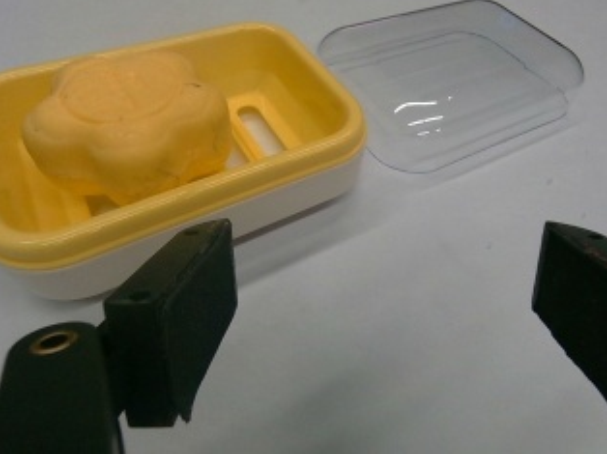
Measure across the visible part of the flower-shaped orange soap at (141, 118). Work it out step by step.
Real size ≈ 6.2 cm
Endpoints: (33, 157), (219, 91)
Size in the image = √((219 − 33)² + (157 − 91)²) = 197 px
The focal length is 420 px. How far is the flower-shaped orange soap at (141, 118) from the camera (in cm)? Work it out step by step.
Distance from the camera = focal length × real size / size in the image = 420 × 6.2 / 197 = 13.2 cm
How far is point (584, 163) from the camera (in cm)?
20.8
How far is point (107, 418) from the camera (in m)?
0.049
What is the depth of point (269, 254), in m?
0.160
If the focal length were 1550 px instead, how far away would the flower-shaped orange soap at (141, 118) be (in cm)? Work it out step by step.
Distance from the camera = focal length × real size / size in the image = 1550 × 6.2 / 197 = 48.8 cm
